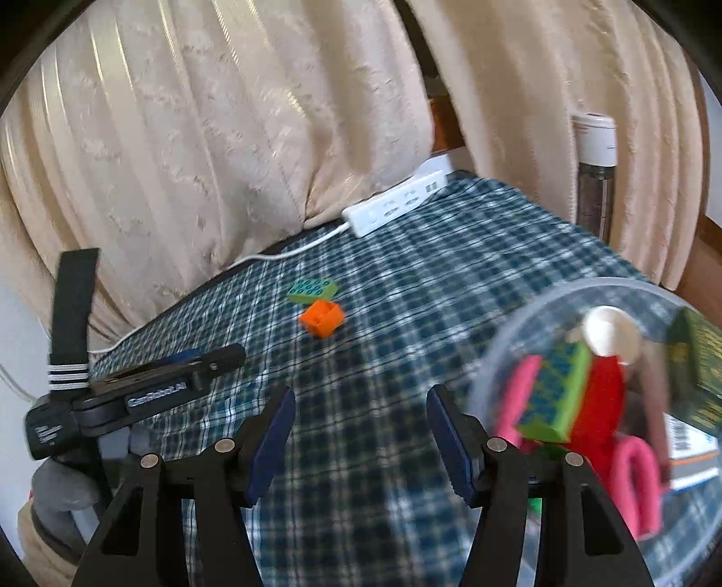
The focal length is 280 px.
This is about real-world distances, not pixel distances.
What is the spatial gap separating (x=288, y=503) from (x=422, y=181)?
45.4 centimetres

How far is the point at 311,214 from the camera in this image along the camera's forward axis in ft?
1.530

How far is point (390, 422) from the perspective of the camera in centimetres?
19.0

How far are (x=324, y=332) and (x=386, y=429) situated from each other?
11.9 centimetres

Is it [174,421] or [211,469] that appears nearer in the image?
[211,469]

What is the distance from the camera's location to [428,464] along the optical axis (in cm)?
15.7

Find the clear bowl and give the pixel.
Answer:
(506,344)

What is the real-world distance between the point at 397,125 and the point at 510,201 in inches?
7.69

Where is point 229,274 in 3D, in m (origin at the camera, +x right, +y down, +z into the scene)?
(-0.274, -0.090, 0.521)

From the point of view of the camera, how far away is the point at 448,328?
0.751 ft

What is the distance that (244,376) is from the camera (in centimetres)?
28.2

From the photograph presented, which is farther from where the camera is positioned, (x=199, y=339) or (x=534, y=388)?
(x=199, y=339)

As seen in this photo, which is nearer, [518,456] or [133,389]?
[518,456]

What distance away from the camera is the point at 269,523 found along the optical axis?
15.6 centimetres

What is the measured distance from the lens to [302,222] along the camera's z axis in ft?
1.514

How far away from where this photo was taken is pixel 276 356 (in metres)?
0.287

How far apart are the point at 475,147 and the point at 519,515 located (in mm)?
552

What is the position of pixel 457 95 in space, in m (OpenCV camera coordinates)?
(0.166, -0.393, 0.352)
